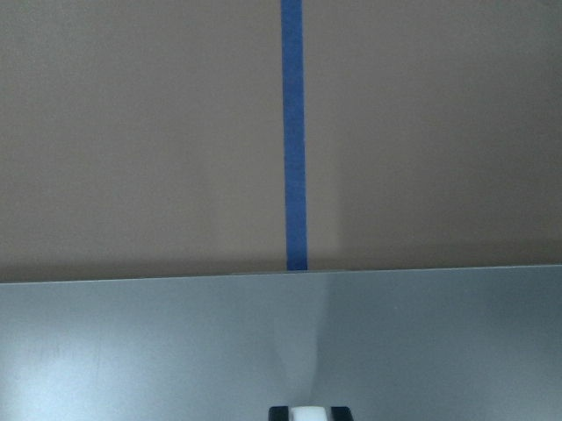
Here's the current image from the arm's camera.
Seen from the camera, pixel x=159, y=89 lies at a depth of 195 mm.
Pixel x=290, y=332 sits 192 mm from the camera.
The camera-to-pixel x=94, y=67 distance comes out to 194 mm.
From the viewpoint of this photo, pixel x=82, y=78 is 194 mm away.
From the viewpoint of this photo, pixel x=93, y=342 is 191 mm away.
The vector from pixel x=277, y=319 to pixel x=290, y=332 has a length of 9 mm.
